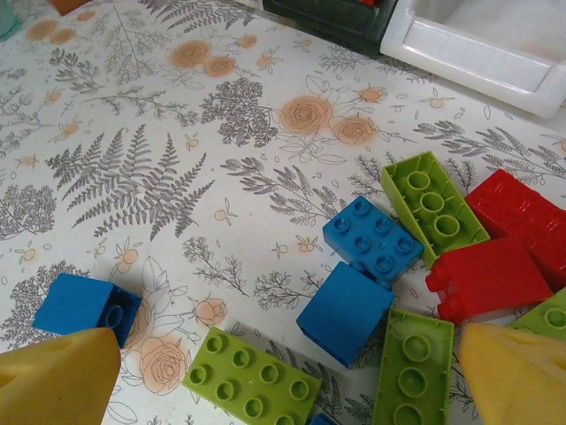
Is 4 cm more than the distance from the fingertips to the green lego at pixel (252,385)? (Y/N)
N
